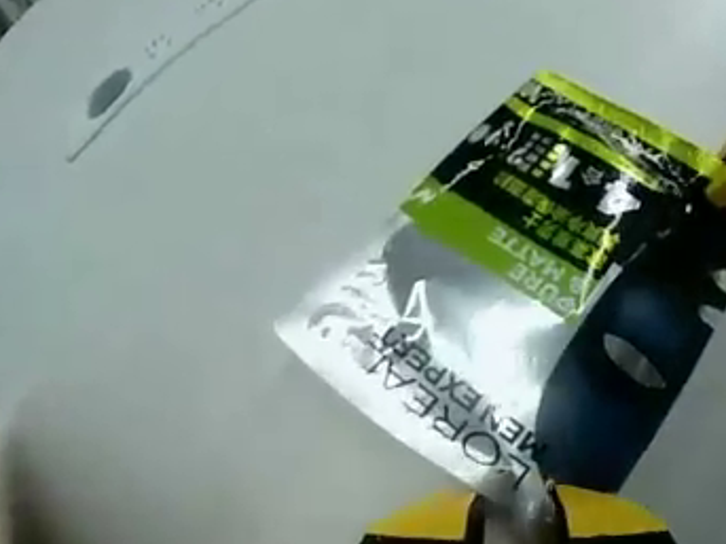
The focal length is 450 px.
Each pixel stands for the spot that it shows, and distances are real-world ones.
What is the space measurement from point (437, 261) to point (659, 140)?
0.107 m

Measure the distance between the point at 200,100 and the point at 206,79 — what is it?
1.7 cm

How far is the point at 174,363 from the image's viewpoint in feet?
0.532

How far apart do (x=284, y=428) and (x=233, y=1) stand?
0.269 metres

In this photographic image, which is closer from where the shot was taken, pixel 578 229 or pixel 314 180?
pixel 578 229

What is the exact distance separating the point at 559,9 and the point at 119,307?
0.847 ft

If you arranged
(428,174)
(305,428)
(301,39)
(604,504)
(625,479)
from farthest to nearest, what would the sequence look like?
(301,39) → (428,174) → (305,428) → (625,479) → (604,504)

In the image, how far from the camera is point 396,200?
0.165 m

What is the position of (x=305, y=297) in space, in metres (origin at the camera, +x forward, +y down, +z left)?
(0.158, 0.009, 0.020)

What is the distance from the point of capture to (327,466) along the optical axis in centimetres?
13.4

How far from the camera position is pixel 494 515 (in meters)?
0.116

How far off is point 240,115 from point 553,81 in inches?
5.75

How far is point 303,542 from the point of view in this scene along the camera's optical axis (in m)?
0.127

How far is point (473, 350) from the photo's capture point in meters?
0.137

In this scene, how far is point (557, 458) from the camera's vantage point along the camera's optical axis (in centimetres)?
11.7

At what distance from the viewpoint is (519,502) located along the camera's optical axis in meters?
0.115

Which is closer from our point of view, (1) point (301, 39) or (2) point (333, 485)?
(2) point (333, 485)

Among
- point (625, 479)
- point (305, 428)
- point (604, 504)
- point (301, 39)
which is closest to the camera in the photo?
point (604, 504)

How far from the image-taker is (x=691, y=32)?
0.173m

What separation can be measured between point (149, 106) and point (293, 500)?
0.220 m

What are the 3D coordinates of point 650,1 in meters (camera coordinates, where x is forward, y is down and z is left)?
(0.188, -0.166, -0.152)

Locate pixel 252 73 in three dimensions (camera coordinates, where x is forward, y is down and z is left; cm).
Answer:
(21.7, -10.2, 6.4)

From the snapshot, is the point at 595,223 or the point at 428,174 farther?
the point at 428,174
